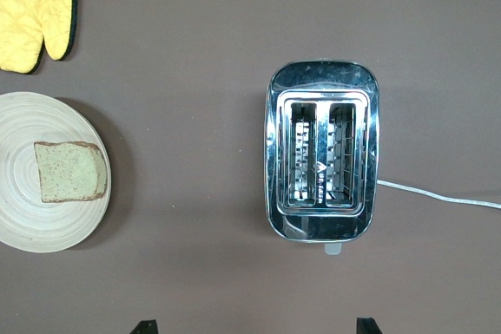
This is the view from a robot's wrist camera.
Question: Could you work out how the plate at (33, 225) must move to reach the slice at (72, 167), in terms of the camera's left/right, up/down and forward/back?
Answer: 9.2 centimetres right, 11.4 centimetres up, 2.0 centimetres back.

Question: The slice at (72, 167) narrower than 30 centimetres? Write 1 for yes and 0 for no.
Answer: 1

